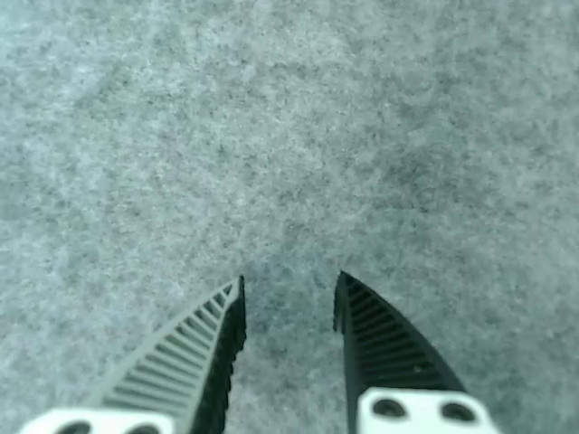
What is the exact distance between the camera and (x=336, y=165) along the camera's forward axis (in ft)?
0.491

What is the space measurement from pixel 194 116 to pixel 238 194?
3.2cm

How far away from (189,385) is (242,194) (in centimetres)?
7.8

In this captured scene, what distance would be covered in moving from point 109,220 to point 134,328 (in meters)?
0.041

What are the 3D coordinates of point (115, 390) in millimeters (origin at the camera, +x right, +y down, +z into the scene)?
(-33, 35, 82)

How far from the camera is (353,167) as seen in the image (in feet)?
0.492

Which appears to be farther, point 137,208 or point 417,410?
point 137,208

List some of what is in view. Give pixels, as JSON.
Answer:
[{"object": "grey counter", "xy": [270, 108]}]

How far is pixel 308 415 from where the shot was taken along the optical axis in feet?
0.522

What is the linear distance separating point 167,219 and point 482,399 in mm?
139

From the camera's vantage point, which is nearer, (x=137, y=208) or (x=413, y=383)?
(x=413, y=383)

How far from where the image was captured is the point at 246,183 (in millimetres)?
149

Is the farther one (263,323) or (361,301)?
(263,323)

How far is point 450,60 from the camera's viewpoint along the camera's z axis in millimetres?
147

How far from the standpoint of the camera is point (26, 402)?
15.4 cm

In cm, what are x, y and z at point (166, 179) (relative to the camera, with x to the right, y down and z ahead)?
(-4.1, -1.2, 14.8)

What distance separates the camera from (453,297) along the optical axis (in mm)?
155

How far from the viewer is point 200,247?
0.151 meters
